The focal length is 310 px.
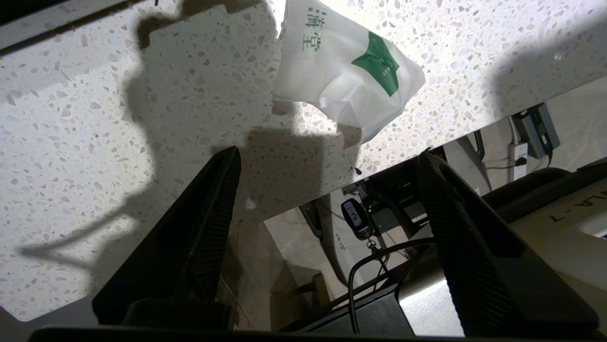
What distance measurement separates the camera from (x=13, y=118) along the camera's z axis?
163 millimetres

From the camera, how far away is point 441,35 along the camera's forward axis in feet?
0.611

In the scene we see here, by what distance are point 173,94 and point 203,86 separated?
0.059 feet

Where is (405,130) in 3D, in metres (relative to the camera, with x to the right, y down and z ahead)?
(0.067, -0.029, 0.204)

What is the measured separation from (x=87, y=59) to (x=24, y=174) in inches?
3.02

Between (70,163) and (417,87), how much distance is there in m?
0.214

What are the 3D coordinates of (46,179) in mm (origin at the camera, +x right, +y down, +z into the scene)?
(-151, 3, 178)

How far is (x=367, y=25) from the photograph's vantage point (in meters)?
0.178

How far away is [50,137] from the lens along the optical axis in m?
0.171

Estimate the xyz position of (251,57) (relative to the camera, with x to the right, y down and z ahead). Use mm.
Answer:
(-30, -66, 174)

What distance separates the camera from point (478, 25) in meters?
0.187

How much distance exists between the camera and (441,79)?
0.643ft

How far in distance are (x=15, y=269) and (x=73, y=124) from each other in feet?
0.351

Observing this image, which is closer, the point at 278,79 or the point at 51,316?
the point at 278,79

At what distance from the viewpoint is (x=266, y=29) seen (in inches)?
6.71

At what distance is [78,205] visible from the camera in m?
0.187

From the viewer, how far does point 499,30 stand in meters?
0.190

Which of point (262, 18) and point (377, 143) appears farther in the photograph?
point (377, 143)

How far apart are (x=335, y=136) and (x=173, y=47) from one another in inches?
4.19

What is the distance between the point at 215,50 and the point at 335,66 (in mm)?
67
